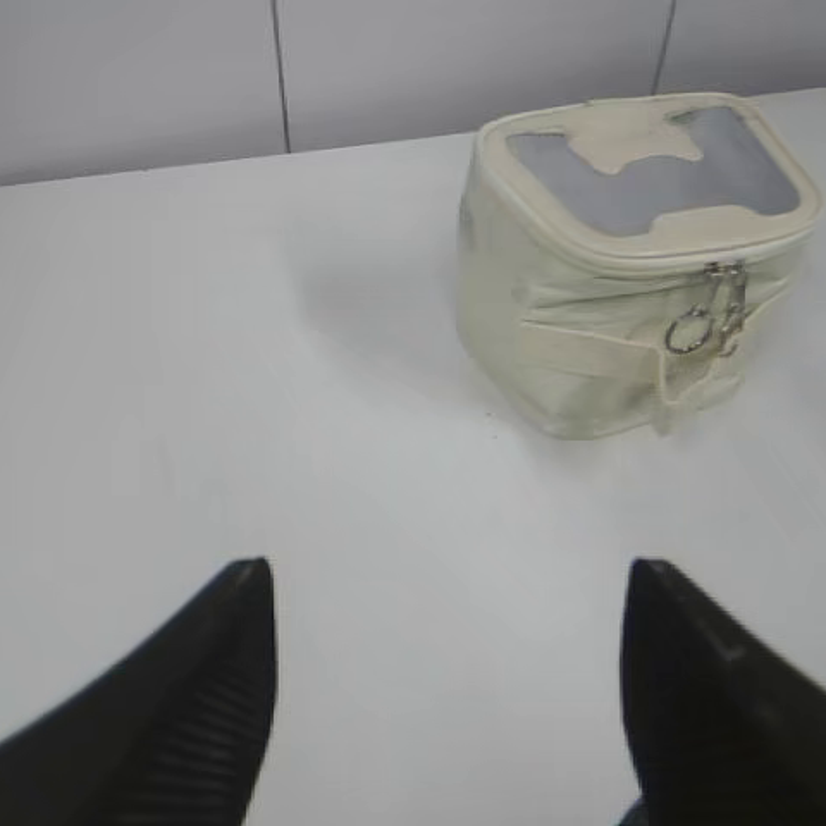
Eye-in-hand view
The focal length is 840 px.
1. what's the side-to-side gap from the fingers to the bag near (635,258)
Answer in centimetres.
Estimate: 9.2 cm right.
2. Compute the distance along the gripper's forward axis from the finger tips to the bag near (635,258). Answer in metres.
0.293 m ahead.
